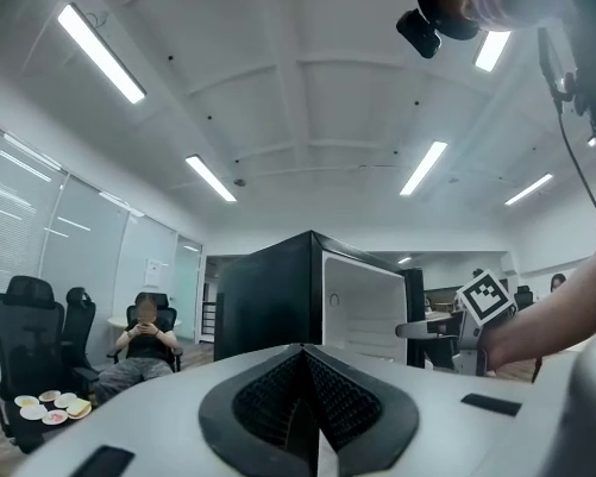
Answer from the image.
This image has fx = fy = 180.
The spot at x=331, y=416 to the spot at x=415, y=156, how far? (Unit: feet) Tell me briefly. Answer: About 13.2 ft.
The spot at x=296, y=181 to the spot at x=252, y=221, how far? (Unit: feet) Tell me briefly. Answer: About 4.4 ft.
The spot at x=240, y=318 to the spot at x=193, y=250, how far? (Unit: feet) Tell me briefly. Answer: About 14.0 ft.
i need the depth for the spot at x=415, y=156
(Unit: feet) Tell me briefly. Answer: 9.8 ft, roughly.
